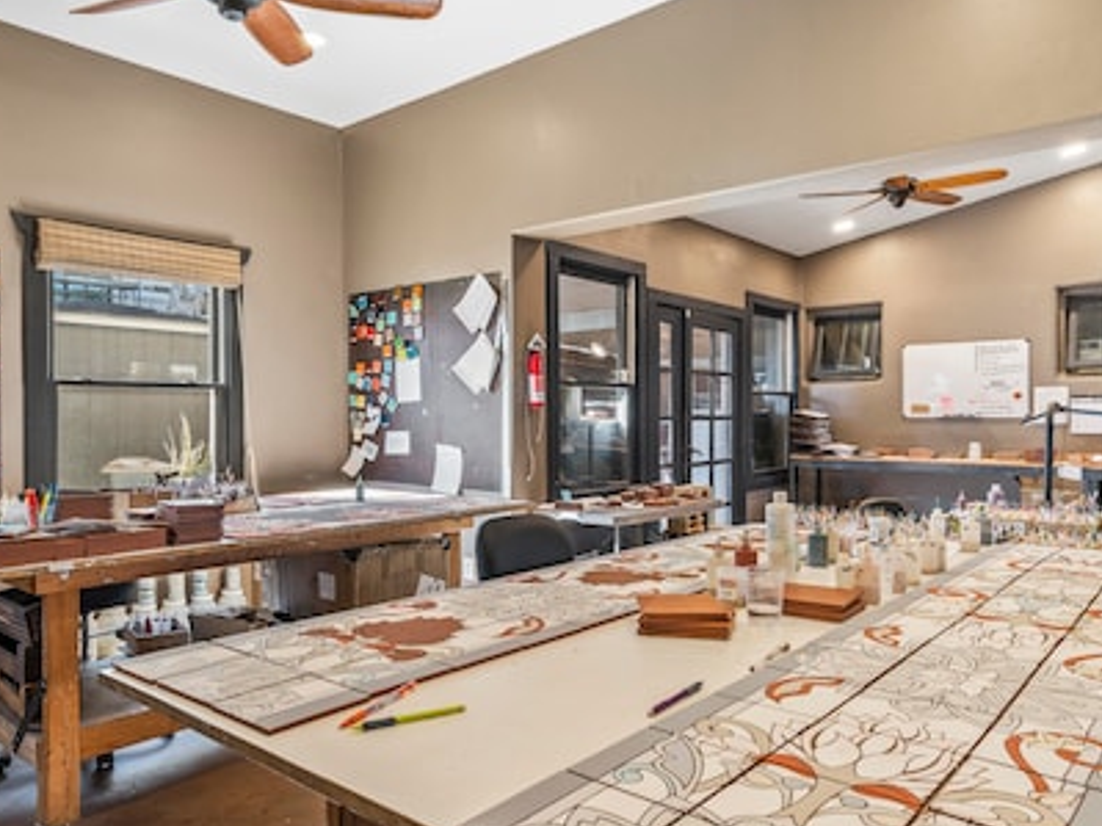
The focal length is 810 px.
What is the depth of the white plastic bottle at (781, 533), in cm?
196.7
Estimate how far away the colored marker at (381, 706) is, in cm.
120.2
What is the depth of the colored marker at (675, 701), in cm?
120.6
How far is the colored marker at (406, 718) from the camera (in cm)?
115.9
